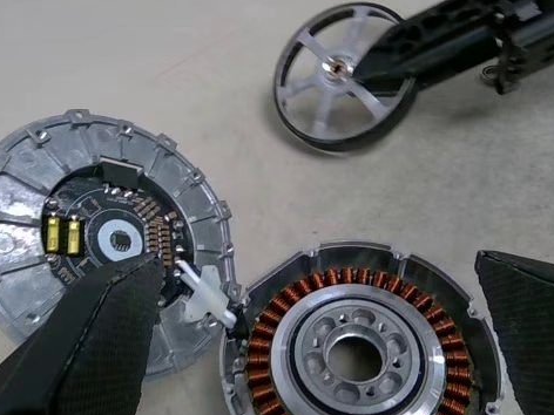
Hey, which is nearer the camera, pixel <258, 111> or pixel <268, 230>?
Pixel <268, 230> is in front.
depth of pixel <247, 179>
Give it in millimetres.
Maybe 235 millimeters.
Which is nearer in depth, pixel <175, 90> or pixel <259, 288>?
pixel <259, 288>
